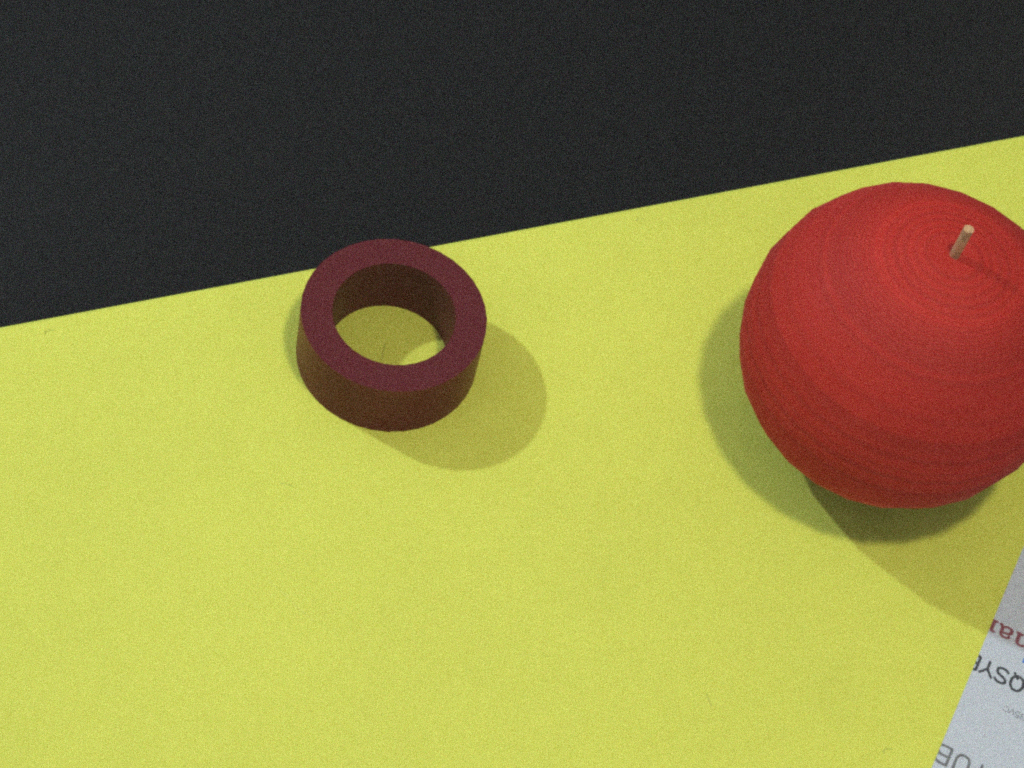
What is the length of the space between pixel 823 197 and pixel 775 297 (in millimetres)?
103

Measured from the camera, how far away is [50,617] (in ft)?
1.555

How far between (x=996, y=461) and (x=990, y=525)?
49 millimetres

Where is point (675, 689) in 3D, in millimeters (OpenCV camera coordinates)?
(40, 75, 489)

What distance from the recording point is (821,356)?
1.566ft

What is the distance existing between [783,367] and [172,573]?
0.513ft

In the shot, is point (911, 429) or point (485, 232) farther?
point (485, 232)

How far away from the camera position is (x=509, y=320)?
0.542m

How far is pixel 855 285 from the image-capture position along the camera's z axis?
476mm

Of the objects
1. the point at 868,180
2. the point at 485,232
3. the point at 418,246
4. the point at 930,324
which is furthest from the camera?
the point at 485,232

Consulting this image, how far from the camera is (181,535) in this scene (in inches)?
19.35

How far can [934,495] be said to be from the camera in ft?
1.611

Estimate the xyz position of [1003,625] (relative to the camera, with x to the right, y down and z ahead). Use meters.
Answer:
(0.126, 0.062, 0.513)

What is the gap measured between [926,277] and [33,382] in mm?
224

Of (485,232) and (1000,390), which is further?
(485,232)

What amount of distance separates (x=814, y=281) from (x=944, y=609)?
0.096 meters

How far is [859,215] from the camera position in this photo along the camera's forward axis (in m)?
0.488

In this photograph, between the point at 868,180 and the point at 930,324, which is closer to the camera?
the point at 930,324

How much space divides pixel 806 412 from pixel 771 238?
0.101 m

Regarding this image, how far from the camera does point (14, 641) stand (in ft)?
1.540

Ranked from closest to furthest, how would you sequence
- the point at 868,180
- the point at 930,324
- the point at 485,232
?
the point at 930,324 → the point at 868,180 → the point at 485,232

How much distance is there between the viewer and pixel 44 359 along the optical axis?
51.3cm

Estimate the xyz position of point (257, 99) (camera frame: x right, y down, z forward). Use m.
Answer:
(-0.214, -0.239, 1.681)
